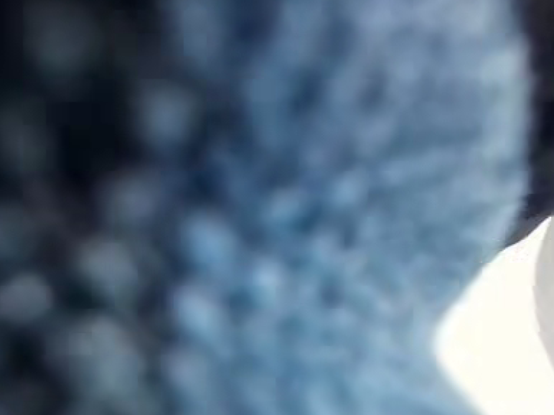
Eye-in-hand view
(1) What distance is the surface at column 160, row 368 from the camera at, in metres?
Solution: 0.049 m
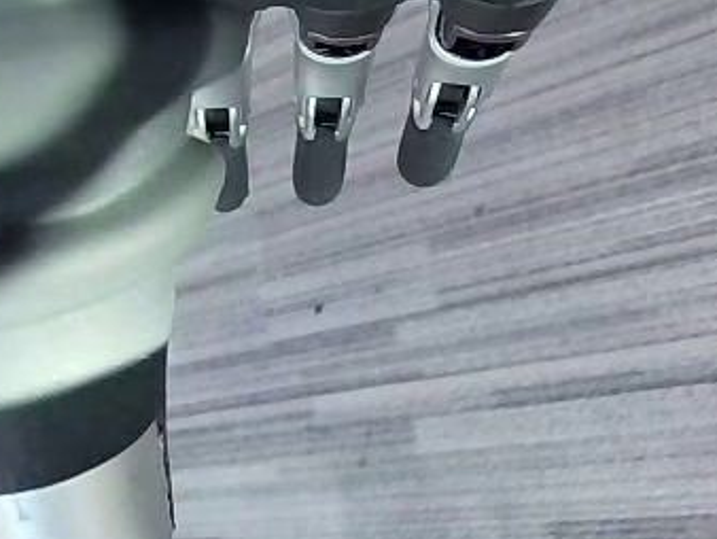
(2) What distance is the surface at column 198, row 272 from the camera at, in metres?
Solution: 0.747 m
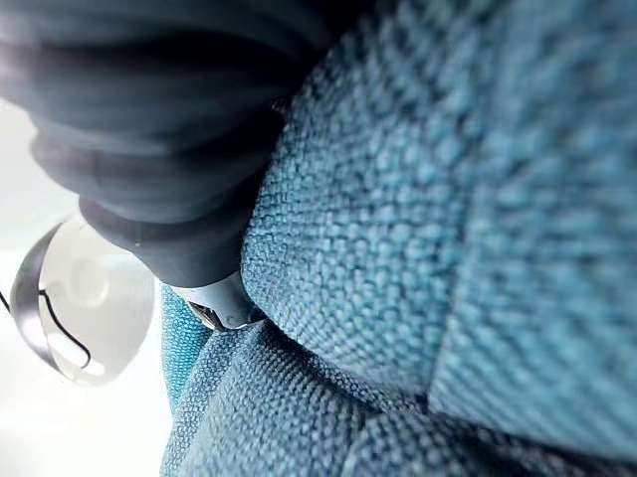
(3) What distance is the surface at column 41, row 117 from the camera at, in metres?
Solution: 0.041 m
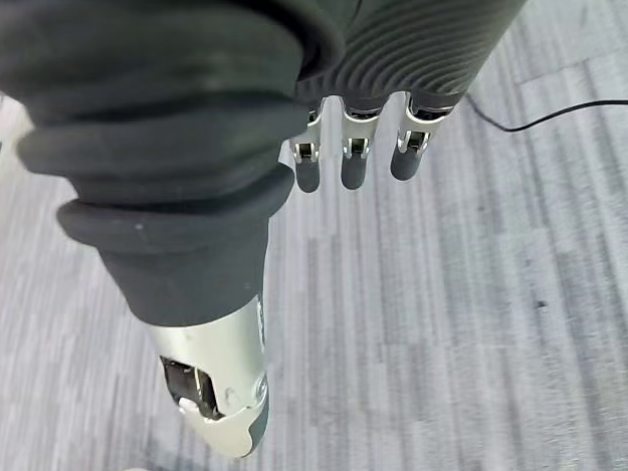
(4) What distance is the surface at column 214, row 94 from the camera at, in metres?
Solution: 0.040 m
